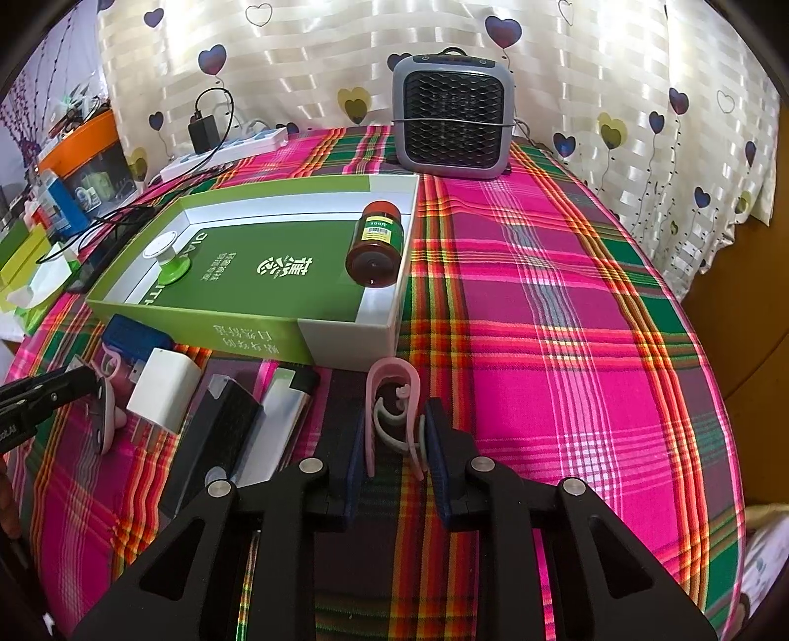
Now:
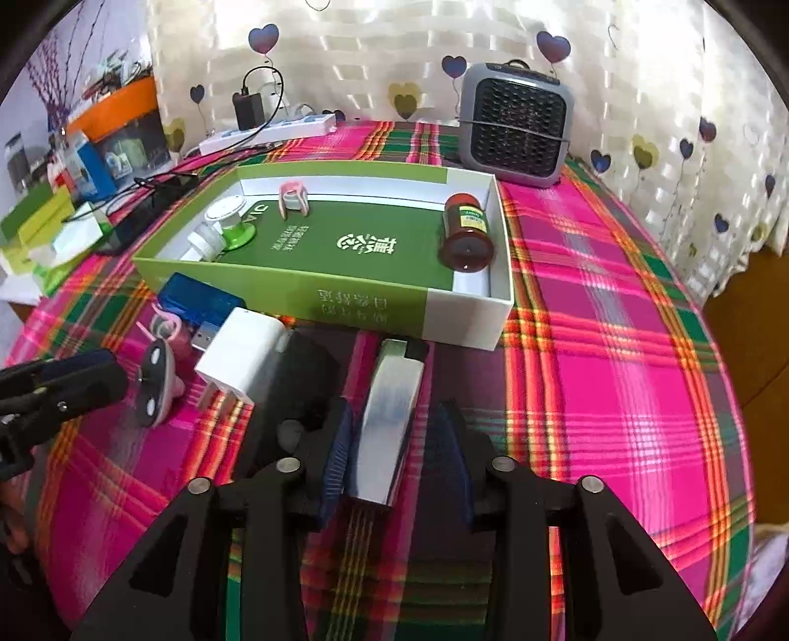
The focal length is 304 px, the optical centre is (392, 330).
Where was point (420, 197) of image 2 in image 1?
[347, 209]
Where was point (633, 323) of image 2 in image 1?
[582, 321]
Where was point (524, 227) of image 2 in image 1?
[457, 226]
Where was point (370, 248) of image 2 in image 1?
[286, 271]
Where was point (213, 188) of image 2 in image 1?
[157, 222]
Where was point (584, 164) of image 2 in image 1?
[546, 150]
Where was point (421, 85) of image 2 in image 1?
[369, 88]
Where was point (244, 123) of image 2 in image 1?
[199, 146]
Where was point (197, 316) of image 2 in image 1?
[132, 354]
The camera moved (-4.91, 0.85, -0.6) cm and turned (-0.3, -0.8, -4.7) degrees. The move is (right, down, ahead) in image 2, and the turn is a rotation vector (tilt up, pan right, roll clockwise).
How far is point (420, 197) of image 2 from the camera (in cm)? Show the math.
Same point in image 1: (347, 209)
Lens distortion: too large to triangulate
Estimated depth: about 23.5 cm
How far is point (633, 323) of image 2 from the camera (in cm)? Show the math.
Same point in image 1: (582, 321)
Lens distortion: too large to triangulate
Estimated depth: about 16.0 cm
